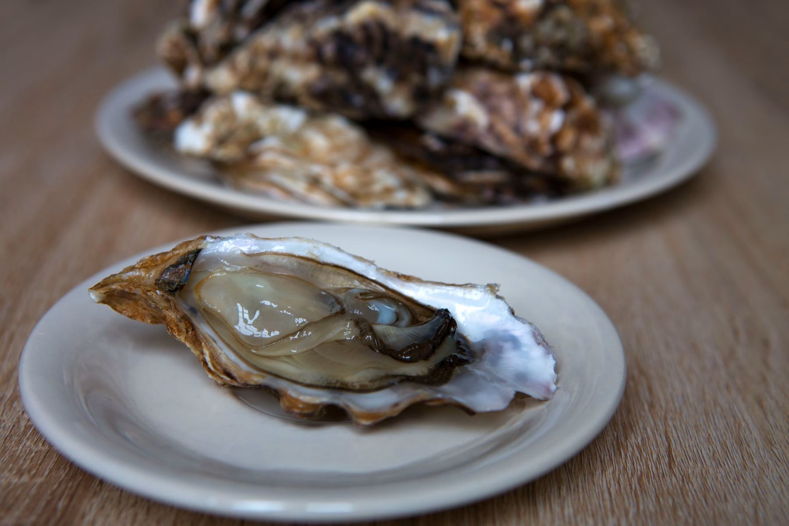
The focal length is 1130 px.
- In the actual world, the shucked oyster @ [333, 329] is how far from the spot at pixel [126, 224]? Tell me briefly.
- Estimated: 6.2 in.
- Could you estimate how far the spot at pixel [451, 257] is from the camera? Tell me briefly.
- It's 13.7 in away.
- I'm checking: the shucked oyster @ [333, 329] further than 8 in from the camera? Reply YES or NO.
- YES.
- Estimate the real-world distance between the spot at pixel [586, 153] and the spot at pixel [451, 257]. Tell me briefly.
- Approximately 4.4 in.
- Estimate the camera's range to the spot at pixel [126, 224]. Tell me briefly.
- Approximately 16.9 in.
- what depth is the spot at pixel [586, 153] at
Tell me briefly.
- 17.2 in or so.
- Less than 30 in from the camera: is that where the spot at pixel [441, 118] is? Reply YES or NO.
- YES.
